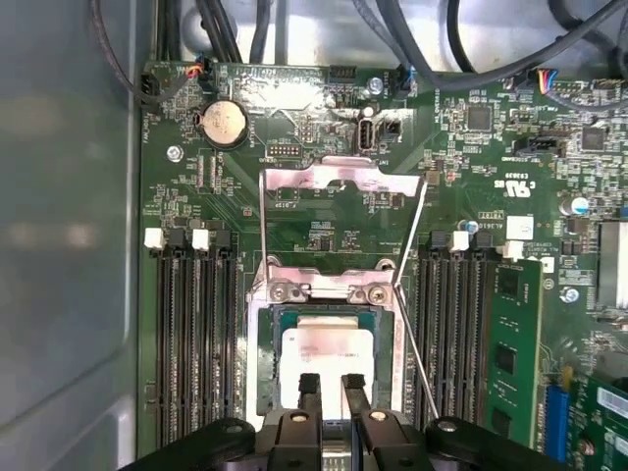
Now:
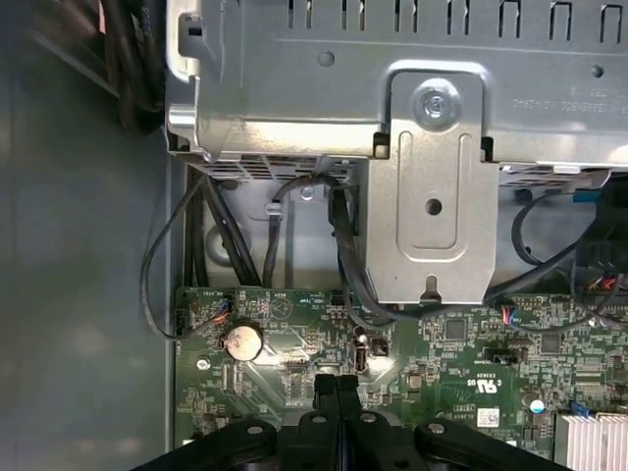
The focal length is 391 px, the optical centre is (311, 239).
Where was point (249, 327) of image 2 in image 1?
[231, 102]
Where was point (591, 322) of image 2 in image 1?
out of view
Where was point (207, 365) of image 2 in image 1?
[180, 155]
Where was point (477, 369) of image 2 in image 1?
[506, 168]
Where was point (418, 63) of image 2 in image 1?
out of view
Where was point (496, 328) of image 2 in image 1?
[527, 118]
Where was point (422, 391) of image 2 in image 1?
[440, 192]
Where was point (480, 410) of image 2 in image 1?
[510, 218]
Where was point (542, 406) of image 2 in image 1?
[586, 205]
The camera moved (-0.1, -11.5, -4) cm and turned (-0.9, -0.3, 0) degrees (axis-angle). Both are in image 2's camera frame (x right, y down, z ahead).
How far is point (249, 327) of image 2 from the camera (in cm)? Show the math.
In image 1: (231, 102)
Lens distortion: small
Corrected for the turn = (231, 102) rotated by (0.9, 0.3, 0) degrees = (233, 95)
Shift in y = 95 − 327 = -232 px
Pixels from centre = 95 − 239 = -144 px
Depth = (focal length × move down − pixels from centre × move ahead) / shift = (391 × (-11.5) − (-144) × (-4)) / (-232) = (-4496.5 − 576) / (-232) = -5072.5 / (-232) = 21.9 cm
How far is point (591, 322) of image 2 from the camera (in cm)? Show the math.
In image 1: out of view, so can't triangulate
Estimated depth ≈ 23.0 cm
